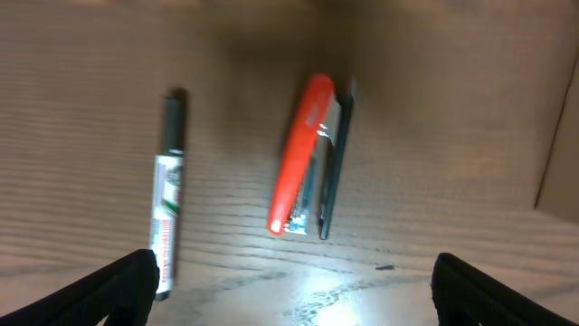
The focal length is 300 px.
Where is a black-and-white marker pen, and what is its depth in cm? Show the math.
Pixel: (169, 158)
Edges: (159, 300), (173, 95)
Apparent size = sqrt((173 - 159)^2 + (300 - 95)^2) = 205 px
Actual size: about 13.6 cm
Depth = focal length * actual size / apparent size = 300 * 13.6 / 205 = 19.9 cm
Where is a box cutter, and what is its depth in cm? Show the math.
Pixel: (306, 186)
Edges: (297, 233), (327, 76)
Apparent size = sqrt((327 - 297)^2 + (233 - 76)^2) = 160 px
Actual size: about 9.9 cm
Depth = focal length * actual size / apparent size = 300 * 9.9 / 160 = 18.6 cm
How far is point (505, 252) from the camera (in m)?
0.206
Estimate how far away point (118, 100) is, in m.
0.194
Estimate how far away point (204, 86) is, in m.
0.193
